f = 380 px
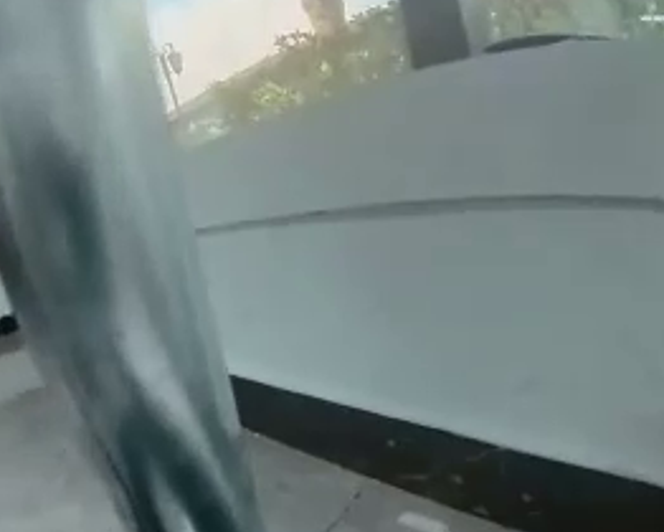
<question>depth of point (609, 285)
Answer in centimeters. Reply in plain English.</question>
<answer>About 23.0 cm.</answer>
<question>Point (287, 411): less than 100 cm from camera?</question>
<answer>Yes.</answer>
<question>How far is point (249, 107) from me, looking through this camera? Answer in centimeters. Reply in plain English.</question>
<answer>Point (249, 107) sits about 80.8 cm away.</answer>
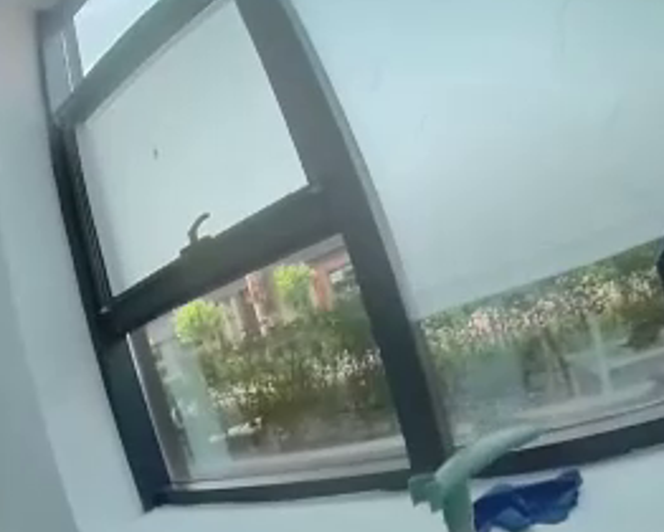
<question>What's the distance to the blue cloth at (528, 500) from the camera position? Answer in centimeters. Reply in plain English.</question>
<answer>Roughly 53.6 cm from the viewpoint.</answer>
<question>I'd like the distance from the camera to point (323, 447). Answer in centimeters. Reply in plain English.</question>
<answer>Around 90.3 cm.</answer>
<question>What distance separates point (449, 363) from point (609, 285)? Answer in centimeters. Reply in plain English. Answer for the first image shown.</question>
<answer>Close to 13.6 cm.</answer>
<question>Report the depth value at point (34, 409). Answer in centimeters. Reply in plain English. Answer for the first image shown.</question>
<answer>Maybe 63.6 cm.</answer>
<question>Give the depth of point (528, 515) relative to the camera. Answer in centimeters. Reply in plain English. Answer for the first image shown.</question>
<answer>Roughly 28.5 cm.</answer>
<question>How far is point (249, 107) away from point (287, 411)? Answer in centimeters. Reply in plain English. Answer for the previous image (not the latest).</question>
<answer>roughly 64.7 cm</answer>
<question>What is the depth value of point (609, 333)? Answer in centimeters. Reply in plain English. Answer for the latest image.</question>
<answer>Depth: 70.4 cm.</answer>
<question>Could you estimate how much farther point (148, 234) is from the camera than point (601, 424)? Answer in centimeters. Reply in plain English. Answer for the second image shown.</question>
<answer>About 44.8 cm.</answer>
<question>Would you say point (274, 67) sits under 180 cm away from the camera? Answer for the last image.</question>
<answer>Yes.</answer>
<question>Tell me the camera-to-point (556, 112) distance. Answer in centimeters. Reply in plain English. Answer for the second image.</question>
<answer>Estimated at 77.0 cm.</answer>
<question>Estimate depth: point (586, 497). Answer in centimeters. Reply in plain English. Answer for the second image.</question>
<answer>About 51.7 cm.</answer>
